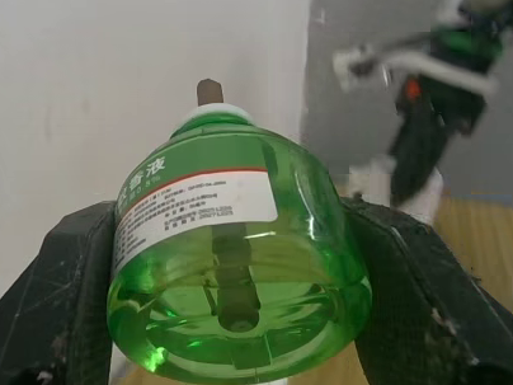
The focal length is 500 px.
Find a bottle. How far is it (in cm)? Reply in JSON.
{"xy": [241, 287], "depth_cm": 7.2}
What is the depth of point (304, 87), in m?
0.641
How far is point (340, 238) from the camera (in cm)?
7.4
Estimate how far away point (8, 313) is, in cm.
6.3
